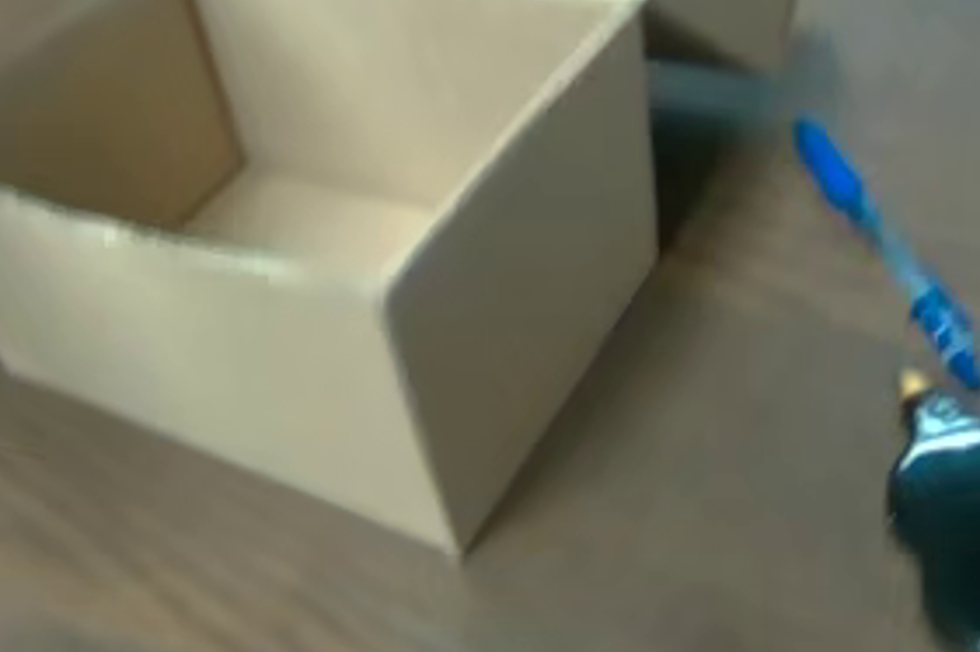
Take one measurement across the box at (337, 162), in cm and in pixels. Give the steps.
Physical size ≈ 21.5 cm
Edge pixels: (44, 42), (638, 285)
Apparent size = √((638 - 44)² + (285 - 42)²) = 642 px
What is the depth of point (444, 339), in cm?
27.1
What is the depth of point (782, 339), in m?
0.352
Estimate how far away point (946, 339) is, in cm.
33.2
